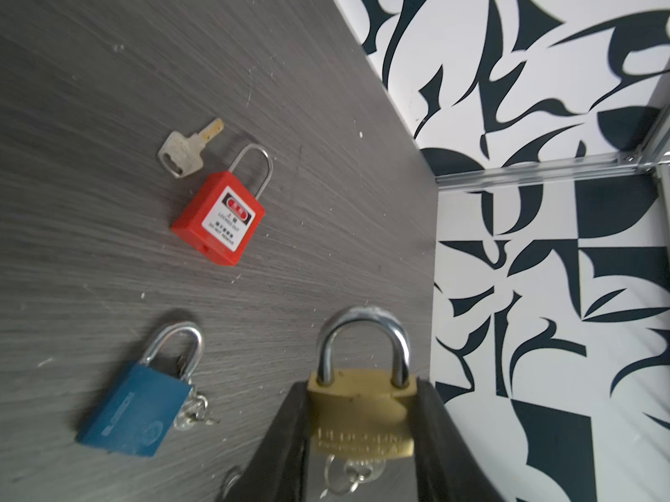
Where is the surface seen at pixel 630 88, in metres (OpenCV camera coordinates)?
(0.474, -0.244, 0.399)

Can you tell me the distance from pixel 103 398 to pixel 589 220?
0.788 meters

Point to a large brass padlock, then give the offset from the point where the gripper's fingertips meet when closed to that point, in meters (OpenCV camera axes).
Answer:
[361,417], offset (0.000, 0.001, -0.008)

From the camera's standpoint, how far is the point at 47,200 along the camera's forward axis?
0.451 ft

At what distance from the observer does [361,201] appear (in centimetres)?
37.2

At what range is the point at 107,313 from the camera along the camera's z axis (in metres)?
0.156

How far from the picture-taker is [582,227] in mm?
562

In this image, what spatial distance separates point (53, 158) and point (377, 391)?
170mm

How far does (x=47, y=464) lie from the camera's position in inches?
5.53

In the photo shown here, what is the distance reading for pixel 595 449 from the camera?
1.592ft

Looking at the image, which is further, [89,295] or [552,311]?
[552,311]

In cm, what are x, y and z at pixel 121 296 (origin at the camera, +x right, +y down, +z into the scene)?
(-11.1, 2.2, 16.0)

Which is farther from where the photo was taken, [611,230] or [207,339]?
[611,230]

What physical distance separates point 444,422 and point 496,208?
2.378 ft

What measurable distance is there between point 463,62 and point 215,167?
419mm

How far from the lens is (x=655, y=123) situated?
1.433 ft

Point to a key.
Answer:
(372, 469)

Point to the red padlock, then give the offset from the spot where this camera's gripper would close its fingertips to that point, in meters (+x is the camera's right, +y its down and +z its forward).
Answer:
(218, 222), offset (-0.080, -0.065, 0.087)

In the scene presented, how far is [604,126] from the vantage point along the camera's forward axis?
18.96 inches

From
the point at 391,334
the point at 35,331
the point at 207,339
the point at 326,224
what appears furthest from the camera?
the point at 326,224
